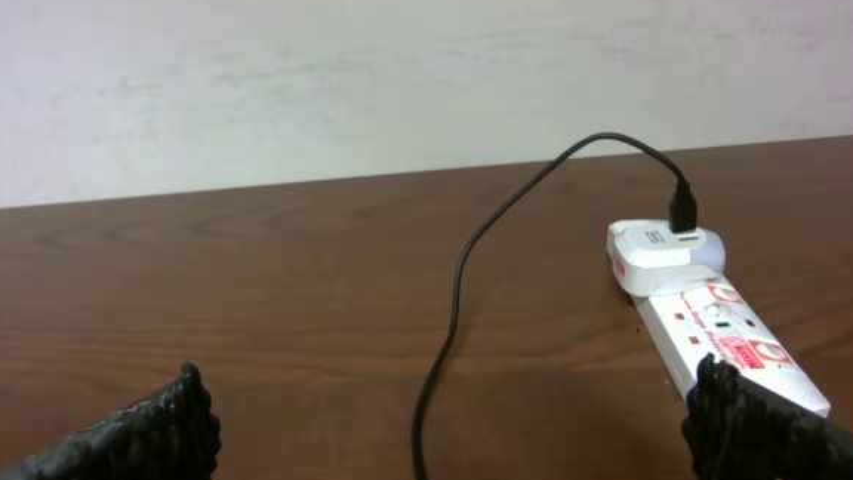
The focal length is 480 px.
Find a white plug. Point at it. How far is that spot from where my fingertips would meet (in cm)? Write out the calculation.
Where the fingertips would meet: at (442, 421), depth ~ 9.5 cm
White plug: at (665, 262), depth ~ 31.7 cm
Ahead = object depth - fingertip depth = 31.7 - 9.5 = 22.2 cm
Right of the fingertips ~ 14.7 cm
Down from the fingertips ~ -2.3 cm
Straight-line distance = sqrt(ahead**2 + right**2 + down**2) = sqrt(22.2**2 + 14.7**2 + (-2.3)**2) = 26.7 cm
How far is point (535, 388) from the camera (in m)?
0.306
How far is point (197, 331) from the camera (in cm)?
39.1
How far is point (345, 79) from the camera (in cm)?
55.6
